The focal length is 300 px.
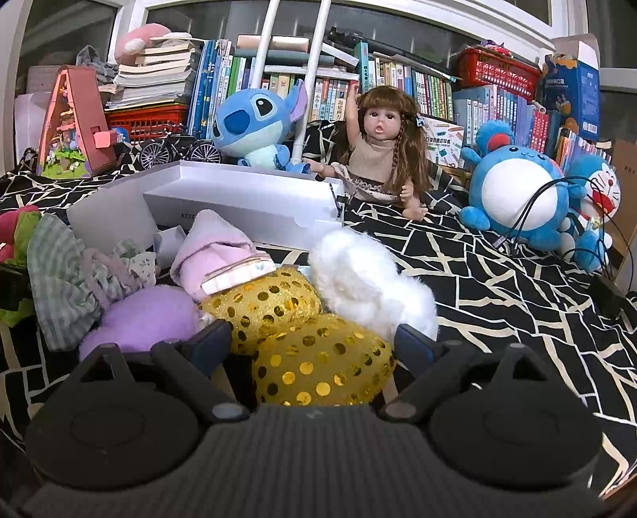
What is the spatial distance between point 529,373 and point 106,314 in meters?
0.198

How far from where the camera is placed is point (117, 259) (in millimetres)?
158

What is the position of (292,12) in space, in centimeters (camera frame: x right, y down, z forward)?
(-7.0, -75.3, 69.1)

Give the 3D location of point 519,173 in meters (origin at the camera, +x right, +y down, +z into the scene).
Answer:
(0.359, -0.144, 0.417)

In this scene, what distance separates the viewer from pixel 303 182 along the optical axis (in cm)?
48.1

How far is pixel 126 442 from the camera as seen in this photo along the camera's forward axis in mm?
43

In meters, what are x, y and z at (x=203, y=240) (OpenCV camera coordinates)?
(-0.073, -0.009, 0.184)

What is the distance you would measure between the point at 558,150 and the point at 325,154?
0.603 meters

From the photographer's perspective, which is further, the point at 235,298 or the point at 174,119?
the point at 174,119

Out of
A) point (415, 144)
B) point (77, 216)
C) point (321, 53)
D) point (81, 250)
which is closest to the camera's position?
point (81, 250)

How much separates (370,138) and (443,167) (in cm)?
20.4

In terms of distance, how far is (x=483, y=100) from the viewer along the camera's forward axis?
21.20 inches

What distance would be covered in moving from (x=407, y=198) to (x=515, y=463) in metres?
0.482

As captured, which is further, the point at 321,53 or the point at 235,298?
the point at 321,53

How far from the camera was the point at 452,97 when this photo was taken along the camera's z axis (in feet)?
1.915

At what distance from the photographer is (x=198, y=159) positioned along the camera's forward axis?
0.555 meters

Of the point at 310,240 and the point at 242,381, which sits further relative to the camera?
the point at 310,240

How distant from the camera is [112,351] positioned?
0.258 ft

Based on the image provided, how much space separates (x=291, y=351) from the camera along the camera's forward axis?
0.425 feet

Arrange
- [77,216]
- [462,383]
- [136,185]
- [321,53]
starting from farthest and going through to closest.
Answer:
[321,53]
[136,185]
[77,216]
[462,383]

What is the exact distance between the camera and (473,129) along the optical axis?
56.0 cm

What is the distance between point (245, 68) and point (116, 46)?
1.274ft
